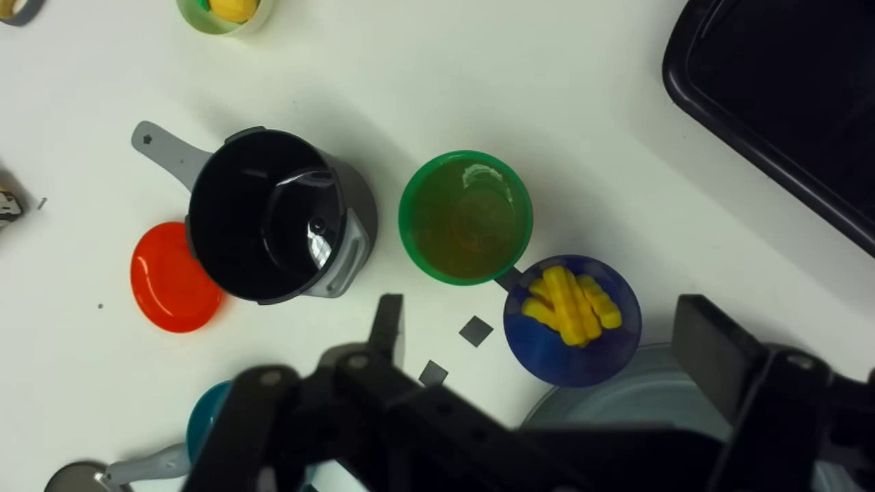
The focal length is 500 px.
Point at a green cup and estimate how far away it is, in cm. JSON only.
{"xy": [466, 203], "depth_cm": 36.7}
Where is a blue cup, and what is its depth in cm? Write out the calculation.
Pixel: (566, 366)
Edges: (504, 320), (640, 320)
Span in the image = 640 − 504 = 136 px
Physical span ≈ 8.5 cm
Depth = focal length × physical span ÷ span in the image = 500 × 8.5 ÷ 136 = 31.2 cm
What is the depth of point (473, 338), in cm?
38.4
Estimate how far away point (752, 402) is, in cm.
9.2
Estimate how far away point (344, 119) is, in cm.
39.8
